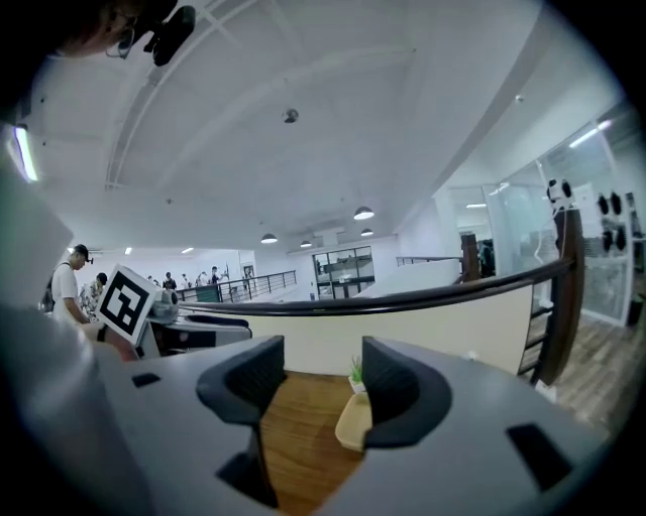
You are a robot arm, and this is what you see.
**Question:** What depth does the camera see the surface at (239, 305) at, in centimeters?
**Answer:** The depth is 72.3 centimeters.

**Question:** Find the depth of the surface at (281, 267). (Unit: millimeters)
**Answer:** It's roughly 6675 millimeters from the lens.

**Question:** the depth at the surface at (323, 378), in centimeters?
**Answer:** 51.0 centimeters or so.

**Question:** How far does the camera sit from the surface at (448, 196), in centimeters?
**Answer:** I'd say 233.3 centimeters.

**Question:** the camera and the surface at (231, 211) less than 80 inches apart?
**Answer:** no

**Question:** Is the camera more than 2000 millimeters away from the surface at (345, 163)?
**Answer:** yes

